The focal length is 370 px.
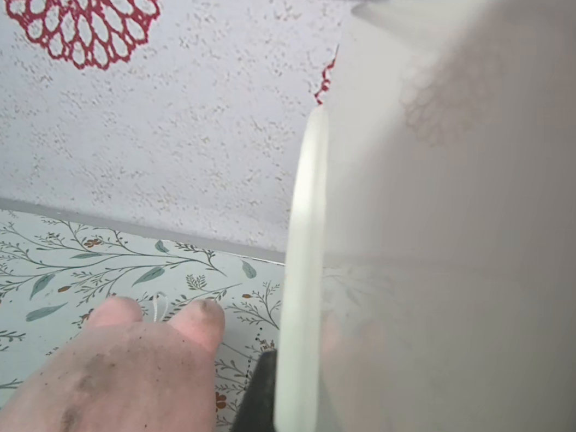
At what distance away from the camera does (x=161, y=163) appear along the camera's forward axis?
0.46 meters

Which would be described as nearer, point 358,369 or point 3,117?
point 358,369

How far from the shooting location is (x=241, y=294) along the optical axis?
384 mm

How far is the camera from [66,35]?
412 millimetres

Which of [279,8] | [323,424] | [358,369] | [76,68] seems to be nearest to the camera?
[323,424]

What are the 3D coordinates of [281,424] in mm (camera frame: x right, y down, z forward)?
(-1, 36, 74)

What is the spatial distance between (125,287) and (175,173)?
5.62 inches

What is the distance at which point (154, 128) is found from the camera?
44.4 cm

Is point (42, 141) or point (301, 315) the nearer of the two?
point (301, 315)

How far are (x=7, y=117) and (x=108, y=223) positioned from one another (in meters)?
0.18

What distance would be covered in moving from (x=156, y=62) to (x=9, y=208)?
271 millimetres

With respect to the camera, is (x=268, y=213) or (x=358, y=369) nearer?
(x=358, y=369)

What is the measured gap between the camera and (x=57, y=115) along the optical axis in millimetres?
464

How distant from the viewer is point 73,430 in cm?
18.9

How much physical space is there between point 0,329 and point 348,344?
292mm

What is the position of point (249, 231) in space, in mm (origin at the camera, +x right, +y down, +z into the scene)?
(-47, 15, 478)

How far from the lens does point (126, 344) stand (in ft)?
0.73

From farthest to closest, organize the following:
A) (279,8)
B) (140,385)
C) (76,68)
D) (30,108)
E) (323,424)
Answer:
(30,108) → (76,68) → (279,8) → (140,385) → (323,424)

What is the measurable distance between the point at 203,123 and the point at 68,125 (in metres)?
0.18

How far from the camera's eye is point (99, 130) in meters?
0.46

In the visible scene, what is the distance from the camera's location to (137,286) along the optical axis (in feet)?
1.26

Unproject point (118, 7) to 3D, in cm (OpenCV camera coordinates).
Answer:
(-18.4, -21.3, 38.5)

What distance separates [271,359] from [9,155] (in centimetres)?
56.9
